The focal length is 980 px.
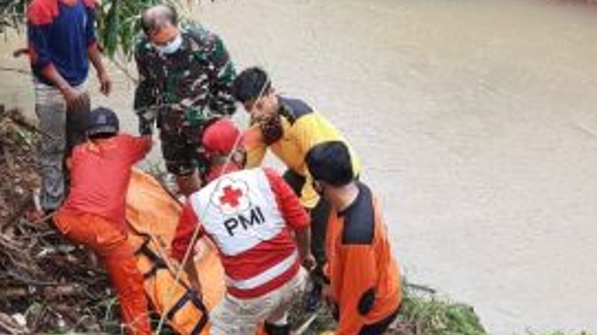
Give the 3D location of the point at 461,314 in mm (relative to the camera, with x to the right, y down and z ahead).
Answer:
(715, 650, 4371)

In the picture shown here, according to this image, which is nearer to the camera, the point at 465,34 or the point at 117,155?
the point at 117,155

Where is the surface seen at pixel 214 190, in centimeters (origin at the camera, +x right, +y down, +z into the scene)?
(-27, 7, 311)

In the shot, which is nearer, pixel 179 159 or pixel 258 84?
pixel 258 84

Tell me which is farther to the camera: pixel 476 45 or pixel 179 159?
pixel 476 45

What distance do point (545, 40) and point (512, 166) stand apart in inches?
84.4

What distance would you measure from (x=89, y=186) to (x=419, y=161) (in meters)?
2.86

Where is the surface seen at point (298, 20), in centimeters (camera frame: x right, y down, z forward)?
(-1, -114, 775)

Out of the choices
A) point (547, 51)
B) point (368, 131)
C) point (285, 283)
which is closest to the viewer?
point (285, 283)

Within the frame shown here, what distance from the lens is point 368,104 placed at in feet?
22.1

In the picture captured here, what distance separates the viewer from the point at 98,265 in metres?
4.17

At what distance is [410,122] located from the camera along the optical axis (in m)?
6.62

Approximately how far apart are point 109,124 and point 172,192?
96 cm

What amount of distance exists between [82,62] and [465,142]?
2.85 metres

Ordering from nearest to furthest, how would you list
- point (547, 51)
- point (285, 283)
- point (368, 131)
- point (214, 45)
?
point (285, 283) → point (214, 45) → point (368, 131) → point (547, 51)

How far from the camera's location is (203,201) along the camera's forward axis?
3.26 metres

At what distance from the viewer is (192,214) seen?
358 cm

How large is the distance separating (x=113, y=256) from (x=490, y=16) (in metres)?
5.41

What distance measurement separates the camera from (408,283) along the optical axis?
490 centimetres

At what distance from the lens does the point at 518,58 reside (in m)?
7.75

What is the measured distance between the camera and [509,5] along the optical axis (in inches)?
340

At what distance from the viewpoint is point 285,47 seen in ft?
24.1

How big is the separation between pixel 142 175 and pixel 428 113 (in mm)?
2779
